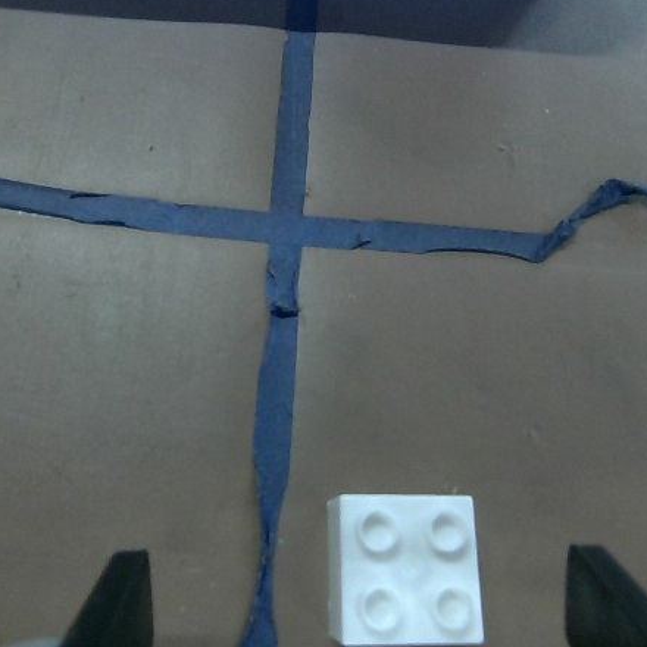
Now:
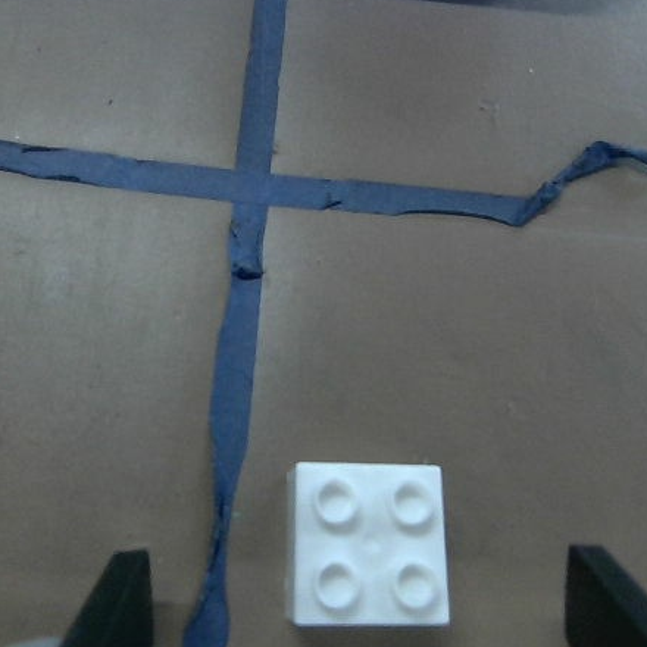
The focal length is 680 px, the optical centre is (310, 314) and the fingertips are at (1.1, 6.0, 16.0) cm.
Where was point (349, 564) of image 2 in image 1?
[392, 589]
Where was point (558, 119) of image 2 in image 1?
[573, 158]
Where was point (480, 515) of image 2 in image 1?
[507, 539]
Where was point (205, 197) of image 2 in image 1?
[242, 239]
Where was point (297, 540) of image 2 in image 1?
[343, 567]
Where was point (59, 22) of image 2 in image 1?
[100, 72]
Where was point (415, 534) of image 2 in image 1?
[450, 560]
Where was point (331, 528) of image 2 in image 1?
[374, 555]
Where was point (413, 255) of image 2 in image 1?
[440, 291]
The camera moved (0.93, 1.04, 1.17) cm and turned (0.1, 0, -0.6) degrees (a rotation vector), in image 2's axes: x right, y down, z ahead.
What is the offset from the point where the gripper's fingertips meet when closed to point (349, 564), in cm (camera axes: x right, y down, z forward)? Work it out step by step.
Same point in image 1: (392, 589)
Lens distortion: small
Corrected for the turn = (392, 589) rotated by (-0.1, 0, 0.6) degrees = (389, 591)
Parallax in x = 389 - 349 = 40 px
Pixels from centre = 389 - 310 = 79 px
Depth = (focal length * move right - pixels from centre * move ahead) / parallax = (680 * 0.93 - 79 * 1.17) / 40 = (632.4 - 92.43) / 40 = 539.97 / 40 = 13.5 cm
Right of the camera = (x - centre x) * depth / focal length = (349 - 310) * 13.5 / 680 = 0.8 cm
Down from the camera = (y - centre y) * depth / focal length = (564 - 314) * 13.5 / 680 = 5.0 cm
From the fingertips = (right, down, depth) - fingertips = (0.8, 5.0, 13.5) - (1.1, 6.0, 16.0) = (-0.3, -1.0, -2.5) cm
Between the fingers? maybe
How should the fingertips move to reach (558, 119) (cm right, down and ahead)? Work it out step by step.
Same point in image 1: (573, 158)
Lens distortion: small
Corrected for the turn = (573, 158) rotated by (-0.1, 0, 0.6) degrees = (575, 162)
Parallax in y = 162 - 119 = 43 px
Pixels from centre = 162 - 314 = -152 px
Depth = (focal length * move down - pixels from centre * move ahead) / parallax = (680 * 1.04 - (-152) * 1.17) / 43 = (707.2 - (-177.84)) / 43 = 885.04 / 43 = 20.6 cm
Right of the camera = (x - centre x) * depth / focal length = (558 - 310) * 20.6 / 680 = 7.5 cm
Down from the camera = (y - centre y) * depth / focal length = (119 - 314) * 20.6 / 680 = -5.9 cm
From the fingertips = (right, down, depth) - fingertips = (7.5, -5.9, 20.6) - (1.1, 6.0, 16.0) = (6.4, -11.9, 4.6) cm
Between the fingers? no
